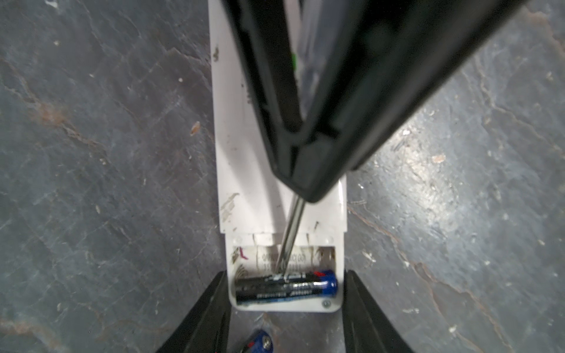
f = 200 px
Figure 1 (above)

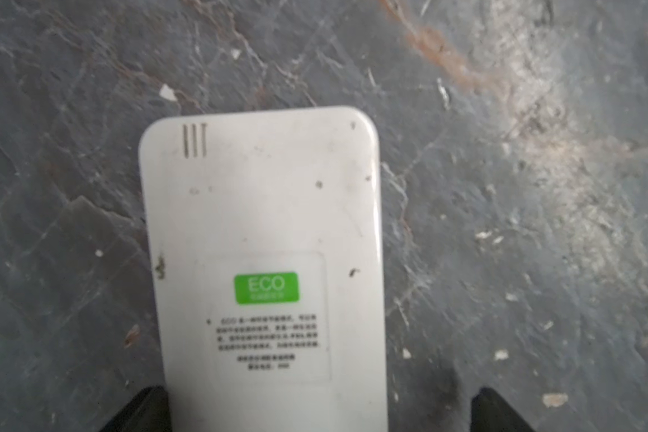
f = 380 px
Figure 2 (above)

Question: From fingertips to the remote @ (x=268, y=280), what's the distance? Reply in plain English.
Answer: The Euclidean distance from the gripper fingertips to the remote @ (x=268, y=280) is 35 millimeters.

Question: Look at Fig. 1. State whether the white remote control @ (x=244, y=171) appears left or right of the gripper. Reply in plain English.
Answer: The side of the gripper that the white remote control @ (x=244, y=171) is on is the left.

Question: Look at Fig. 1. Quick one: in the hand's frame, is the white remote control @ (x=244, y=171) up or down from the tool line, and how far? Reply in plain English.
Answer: Viewed through the wrist-mounted camera, the white remote control @ (x=244, y=171) is displaced vertically from the gripper's boresight by 50 millimeters up.

